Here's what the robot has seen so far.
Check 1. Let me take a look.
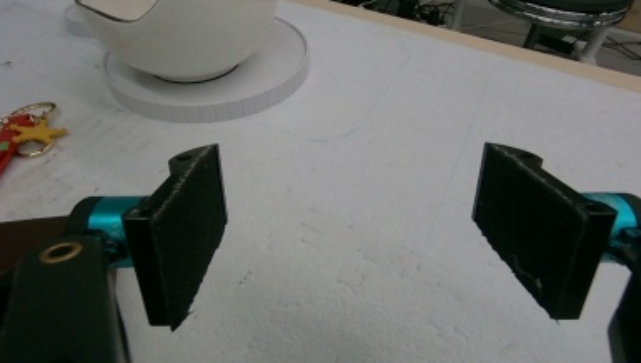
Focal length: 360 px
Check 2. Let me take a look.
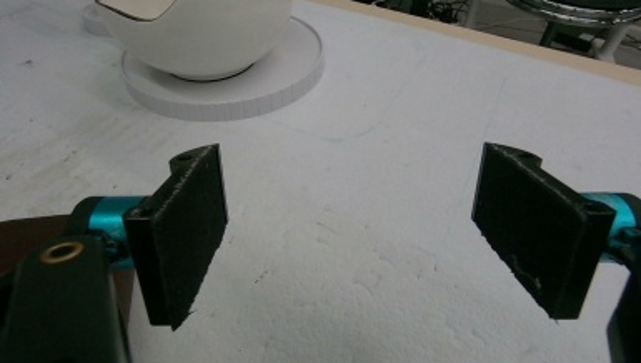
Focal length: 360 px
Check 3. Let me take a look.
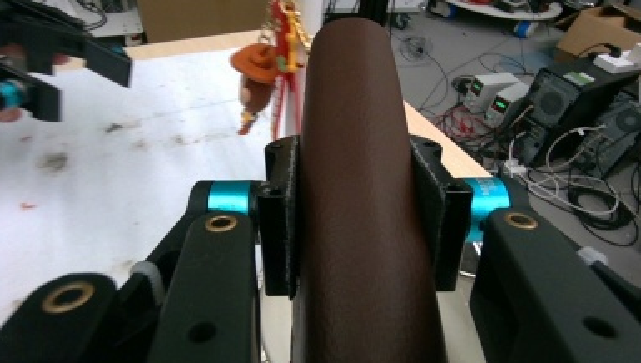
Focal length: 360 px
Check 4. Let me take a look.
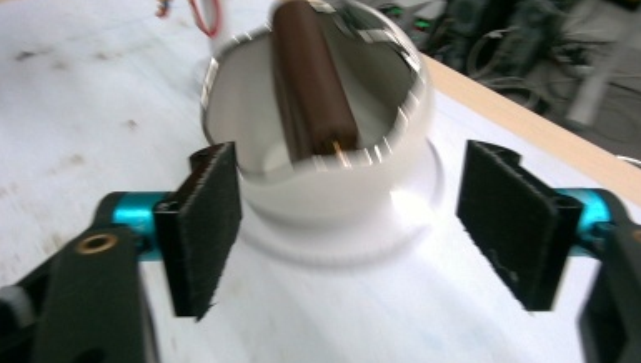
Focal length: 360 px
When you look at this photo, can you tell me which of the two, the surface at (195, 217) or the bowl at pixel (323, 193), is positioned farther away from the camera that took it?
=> the bowl at pixel (323, 193)
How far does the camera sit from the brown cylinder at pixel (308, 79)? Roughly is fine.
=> roughly 18 cm
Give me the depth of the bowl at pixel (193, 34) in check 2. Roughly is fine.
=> roughly 22 cm
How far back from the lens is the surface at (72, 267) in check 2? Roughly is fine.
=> roughly 6 cm
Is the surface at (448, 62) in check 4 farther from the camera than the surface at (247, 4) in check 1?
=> yes
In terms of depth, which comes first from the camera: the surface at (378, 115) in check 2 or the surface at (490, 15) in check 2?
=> the surface at (378, 115) in check 2
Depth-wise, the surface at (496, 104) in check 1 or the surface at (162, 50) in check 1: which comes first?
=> the surface at (162, 50) in check 1
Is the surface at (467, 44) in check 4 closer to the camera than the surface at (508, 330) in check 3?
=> no
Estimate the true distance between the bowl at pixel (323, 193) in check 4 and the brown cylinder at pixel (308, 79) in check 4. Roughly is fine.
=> roughly 6 cm
